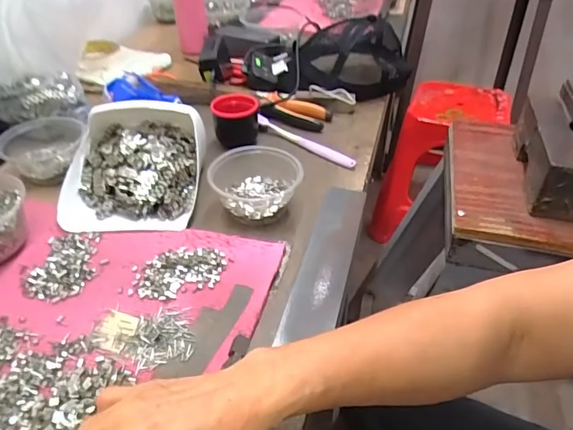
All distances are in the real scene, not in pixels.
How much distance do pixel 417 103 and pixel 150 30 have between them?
80.9 centimetres

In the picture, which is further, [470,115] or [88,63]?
[470,115]

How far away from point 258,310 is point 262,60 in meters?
0.518

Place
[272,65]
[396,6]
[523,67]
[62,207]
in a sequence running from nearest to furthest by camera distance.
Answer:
[62,207], [272,65], [396,6], [523,67]

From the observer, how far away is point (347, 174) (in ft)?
1.941

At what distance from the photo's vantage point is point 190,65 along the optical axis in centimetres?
91.2

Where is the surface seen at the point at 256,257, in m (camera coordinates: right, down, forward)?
(-0.031, 0.044, 0.458)

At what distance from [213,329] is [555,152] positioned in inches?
18.23

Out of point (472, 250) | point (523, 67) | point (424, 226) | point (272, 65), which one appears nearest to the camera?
point (472, 250)

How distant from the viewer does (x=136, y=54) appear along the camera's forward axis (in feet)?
2.747

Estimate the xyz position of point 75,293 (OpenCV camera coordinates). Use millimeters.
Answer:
(-201, 74, 420)

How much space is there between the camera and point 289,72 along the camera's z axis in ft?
2.514

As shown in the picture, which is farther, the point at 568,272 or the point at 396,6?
the point at 396,6

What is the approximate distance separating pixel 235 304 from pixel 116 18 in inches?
38.59

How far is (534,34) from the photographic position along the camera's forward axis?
1483 mm

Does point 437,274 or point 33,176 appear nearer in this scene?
point 33,176

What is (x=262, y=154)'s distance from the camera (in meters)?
0.545

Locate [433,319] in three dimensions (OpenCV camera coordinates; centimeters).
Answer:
(10.6, 7.6, 31.9)

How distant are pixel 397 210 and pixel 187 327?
1133mm

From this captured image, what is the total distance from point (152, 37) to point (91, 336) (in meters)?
0.920

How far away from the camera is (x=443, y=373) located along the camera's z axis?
30.6cm

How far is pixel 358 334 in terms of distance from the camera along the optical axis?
0.317 meters

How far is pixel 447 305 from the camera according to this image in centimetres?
33.1
